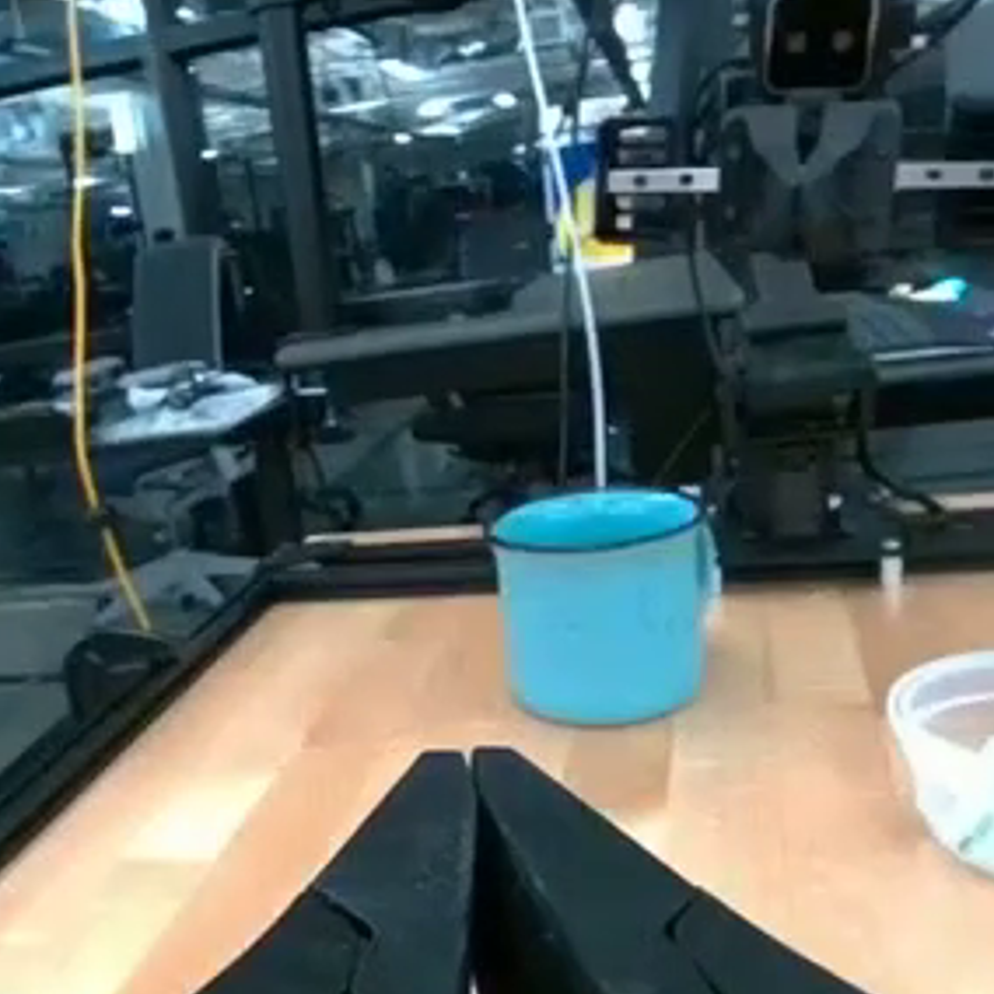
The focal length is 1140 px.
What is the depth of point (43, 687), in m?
3.04
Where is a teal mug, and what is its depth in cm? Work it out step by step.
Pixel: (603, 607)
Endpoints: (502, 605), (708, 605)
Size in the image = 708 - 502 = 206 px
Physical size ≈ 10.2 cm
Distance = focal length × physical size / size in the image = 1140 × 10.2 / 206 = 56.4 cm
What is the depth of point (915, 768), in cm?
41.3
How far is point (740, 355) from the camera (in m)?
0.70
